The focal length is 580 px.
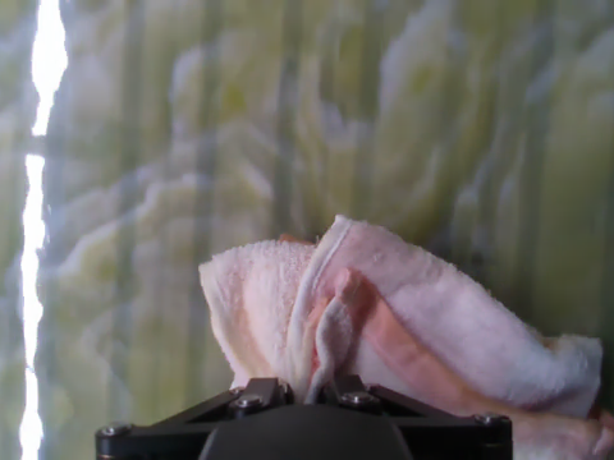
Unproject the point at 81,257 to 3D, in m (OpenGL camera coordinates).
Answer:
(-0.117, -0.014, -0.301)

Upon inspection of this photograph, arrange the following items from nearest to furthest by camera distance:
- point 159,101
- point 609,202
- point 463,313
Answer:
point 463,313
point 609,202
point 159,101

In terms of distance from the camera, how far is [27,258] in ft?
1.00

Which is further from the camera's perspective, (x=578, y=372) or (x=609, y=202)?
(x=609, y=202)

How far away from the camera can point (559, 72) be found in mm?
272

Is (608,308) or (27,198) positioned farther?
(27,198)

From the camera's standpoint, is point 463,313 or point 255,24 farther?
point 255,24

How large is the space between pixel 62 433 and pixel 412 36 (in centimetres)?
27.0

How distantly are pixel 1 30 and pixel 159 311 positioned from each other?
0.17 metres

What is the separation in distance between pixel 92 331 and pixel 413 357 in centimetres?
18.3

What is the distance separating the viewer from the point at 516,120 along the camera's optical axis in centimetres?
27.5

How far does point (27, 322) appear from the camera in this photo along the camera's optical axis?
30.6cm

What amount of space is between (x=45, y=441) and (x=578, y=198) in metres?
0.30

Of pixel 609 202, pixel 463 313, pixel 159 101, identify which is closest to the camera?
pixel 463 313

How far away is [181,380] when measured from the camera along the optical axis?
0.979ft

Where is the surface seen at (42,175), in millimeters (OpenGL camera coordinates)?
(-136, 28, -301)

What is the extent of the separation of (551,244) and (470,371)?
0.10 meters

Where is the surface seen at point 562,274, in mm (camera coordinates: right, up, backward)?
(122, -21, -276)

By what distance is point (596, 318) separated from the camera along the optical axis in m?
0.28

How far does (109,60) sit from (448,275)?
7.98 inches

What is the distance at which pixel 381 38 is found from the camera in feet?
0.92

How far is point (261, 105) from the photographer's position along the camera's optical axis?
0.942 ft

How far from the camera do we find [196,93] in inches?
11.44
